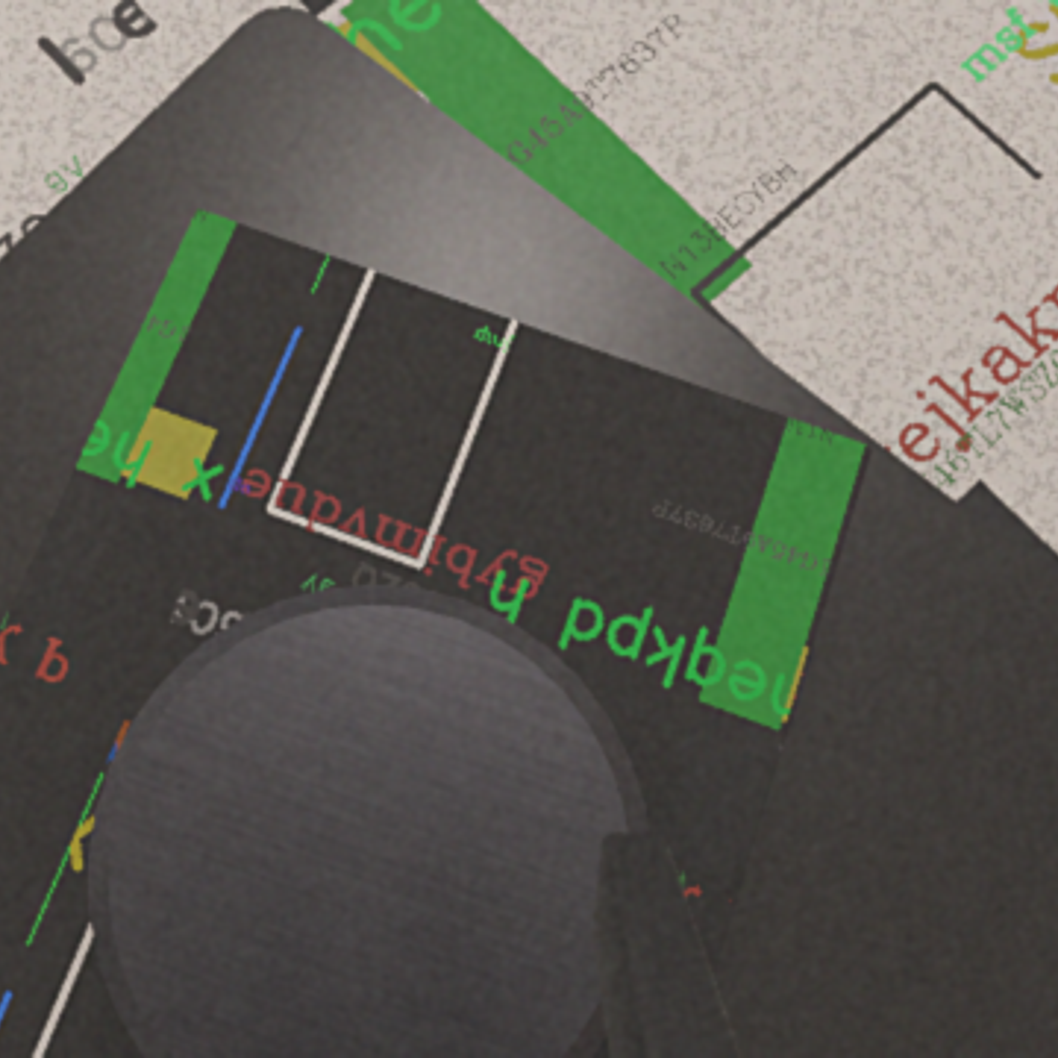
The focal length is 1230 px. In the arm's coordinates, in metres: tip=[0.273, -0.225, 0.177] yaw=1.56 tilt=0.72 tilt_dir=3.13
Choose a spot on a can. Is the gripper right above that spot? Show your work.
Can: pixel (360, 839)
Going straight down, the gripper lands at: (345, 866)
Offset right in the image ≈ 0.002 m
Offset up in the image ≈ 0.004 m
Image right, in the arm's axes = (cos(yaw), sin(yaw)) = (cos(1.56), sin(1.56)) = (0.011, 1.000)
Image up, in the arm's axes = (-sin(yaw), cos(yaw)) = (-1.000, 0.011)
Move = offset right × image right + offset up × image up = 0.002 × (0.011, 1.000) + 0.004 × (-1.000, 0.011) = (-0.004, 0.002) m
Goal = tip + move = (0.273, -0.225) + (-0.004, 0.002) = (0.269, -0.223) m
Distance to move = √((-0.004)² + 0.002²) = 0.004 m
Lined up (within 0.02 m)? 0.004 < 0.02, so yes
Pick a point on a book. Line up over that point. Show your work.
Book: pixel (401, 477)
Going straight down, the gripper lands at: (345, 866)
Offset right in the image ≈ 0.006 m
Offset up in the image ≈ 0.071 m
Image right, in the arm's axes = (cos(yaw), sin(yaw)) = (cos(1.56), sin(1.56)) = (0.011, 1.000)
Image up, in the arm's axes = (-sin(yaw), cos(yaw)) = (-1.000, 0.011)
Move = offset right × image right + offset up × image up = 0.006 × (0.011, 1.000) + 0.071 × (-1.000, 0.011) = (-0.071, 0.007) m
Goal = tip + move = (0.273, -0.225) + (-0.071, 0.007) = (0.202, -0.218) m
Distance to move = √((-0.071)² + 0.007²) = 0.071 m
Lined up before the move (within 0.02 m)? 0.071 ≥ 0.02, so no
